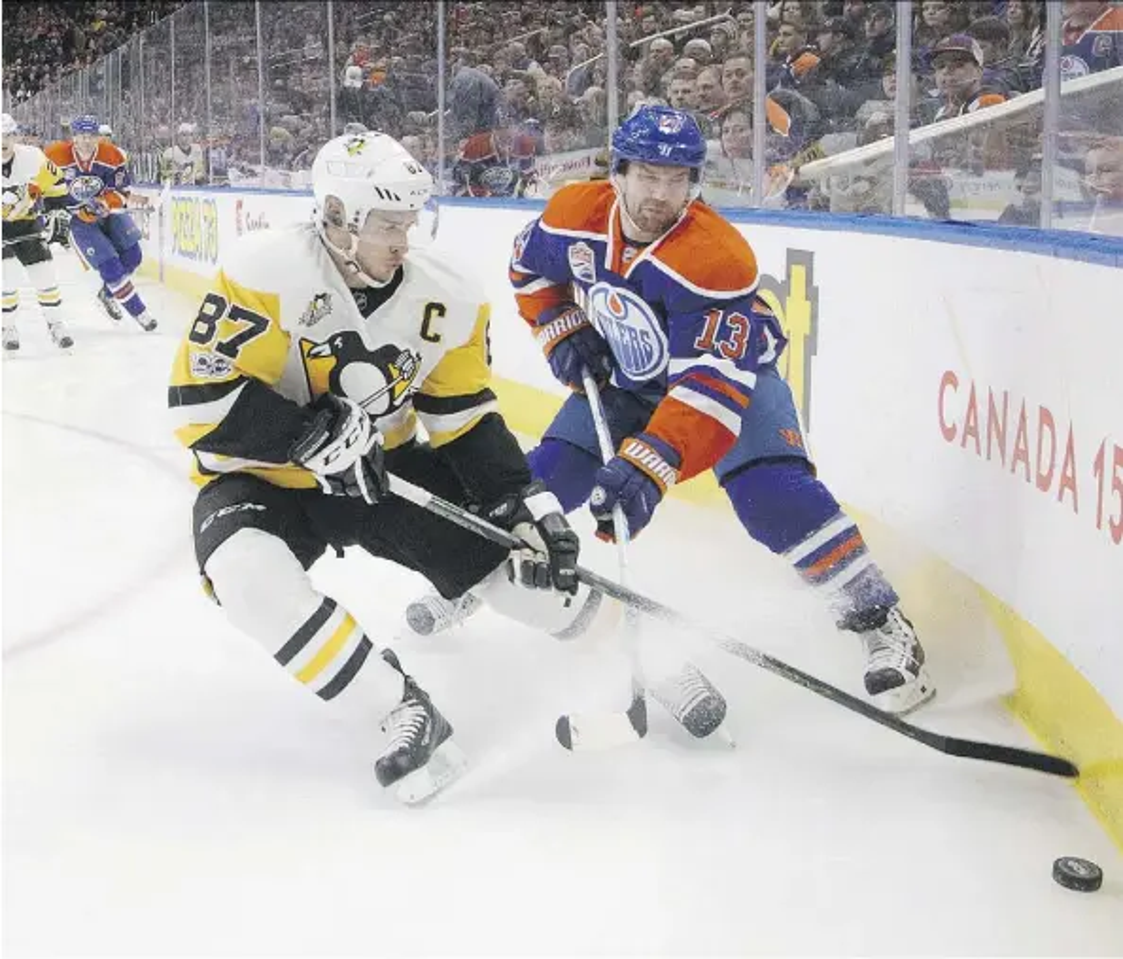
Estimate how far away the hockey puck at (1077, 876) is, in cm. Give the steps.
Edges: (1052, 869), (1103, 879)
True span: about 6.6 cm
Span in the image = sqrt((1103 - 1052)^2 + (879 - 869)^2) = 52 px
Focal length: about 1410 px
Depth = focal length * true span / span in the image = 1410 * 6.6 / 52 = 179.0 cm
